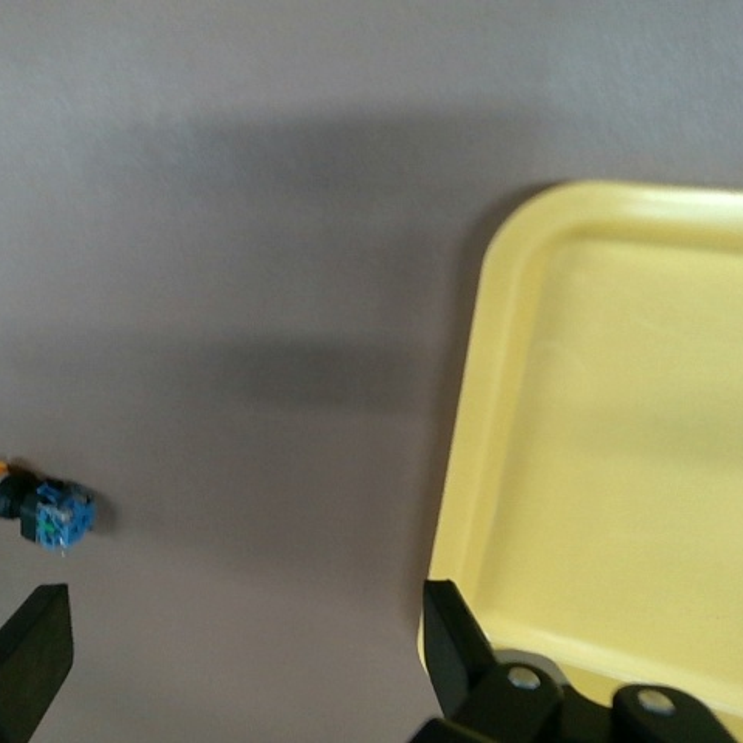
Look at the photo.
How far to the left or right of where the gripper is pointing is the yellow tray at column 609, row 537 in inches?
right: 6.4 in
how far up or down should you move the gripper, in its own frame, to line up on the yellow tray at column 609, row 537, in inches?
down: 1.2 in
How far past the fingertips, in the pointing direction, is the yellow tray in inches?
4.4 in
